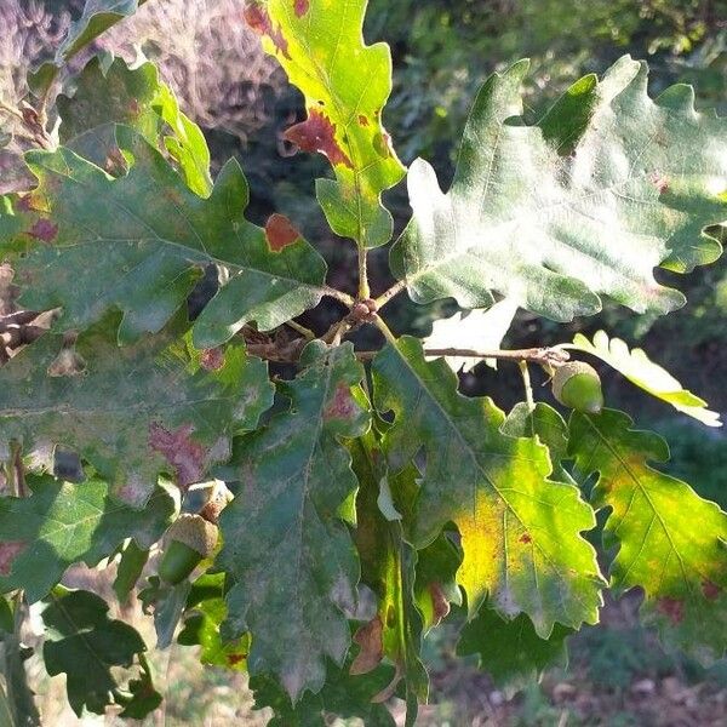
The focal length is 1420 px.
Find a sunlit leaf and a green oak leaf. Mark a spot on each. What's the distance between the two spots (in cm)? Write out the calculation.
Sunlit leaf: pixel (490, 494), depth ~ 36.4 cm
Green oak leaf: pixel (297, 526), depth ~ 35.1 cm
Offset in the image plane ~ 4.9 cm
Depth offset = 36.4 - 35.1 = 1.3 cm
Distance = sqrt(offset in the image plane**2 + depth offset**2) = sqrt(4.9**2 + 1.3**2) = 5.1 cm
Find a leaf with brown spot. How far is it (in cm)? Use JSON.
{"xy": [570, 199], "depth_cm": 38.2}
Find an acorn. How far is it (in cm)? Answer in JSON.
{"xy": [185, 547], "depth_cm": 40.2}
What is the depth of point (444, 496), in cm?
36.4
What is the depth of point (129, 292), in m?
0.357
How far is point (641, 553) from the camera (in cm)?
41.1
